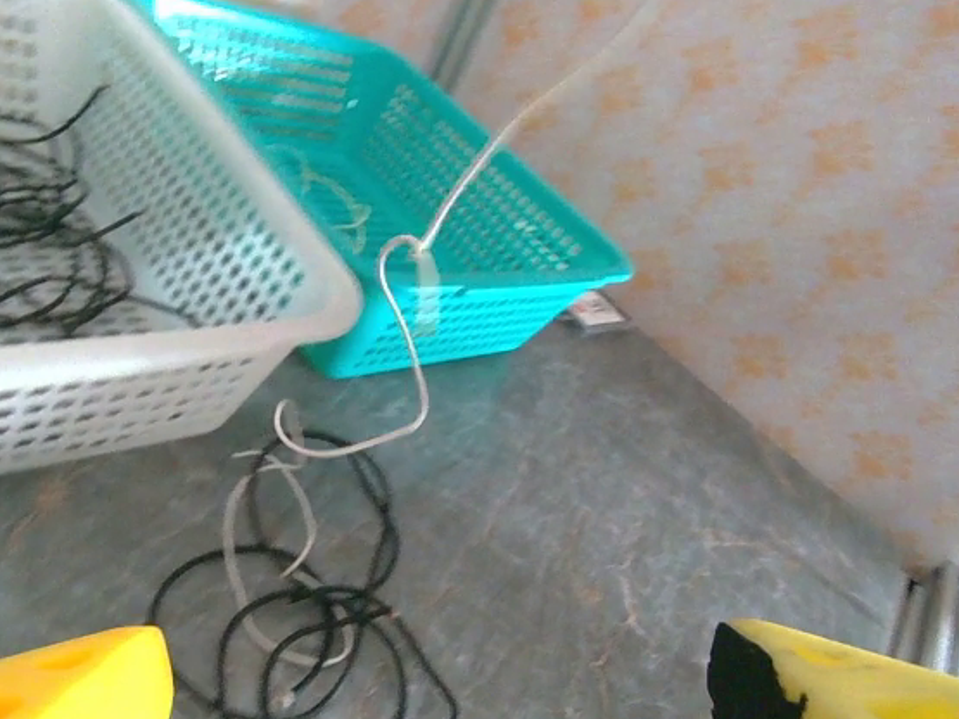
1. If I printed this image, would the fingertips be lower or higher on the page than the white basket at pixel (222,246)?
lower
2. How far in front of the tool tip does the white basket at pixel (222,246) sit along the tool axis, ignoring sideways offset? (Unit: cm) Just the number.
29.3
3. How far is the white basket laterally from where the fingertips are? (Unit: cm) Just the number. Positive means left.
11.5
